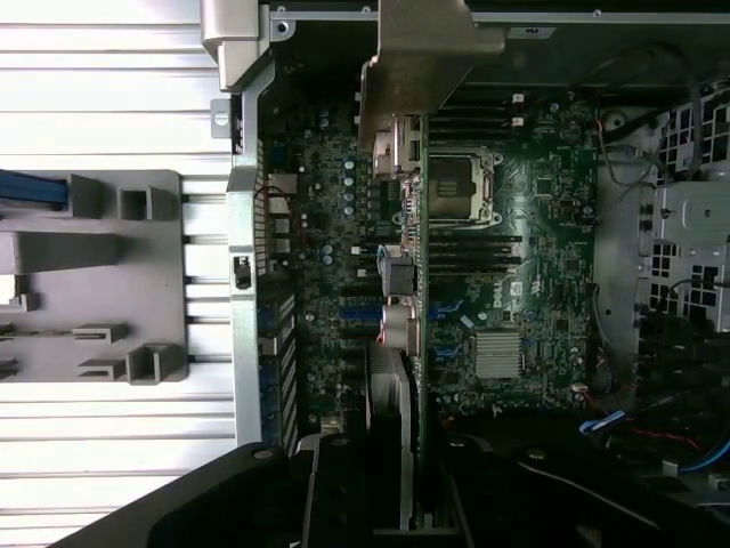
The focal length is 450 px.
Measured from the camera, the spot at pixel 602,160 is 41.9 centimeters away.
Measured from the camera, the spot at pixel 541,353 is 43.7 centimeters away.
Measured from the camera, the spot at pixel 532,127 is 41.6 centimeters away.
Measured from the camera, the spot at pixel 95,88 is 42.4 centimeters away.
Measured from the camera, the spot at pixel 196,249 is 44.0 centimeters away.
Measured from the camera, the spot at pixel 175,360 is 43.5 centimeters away.
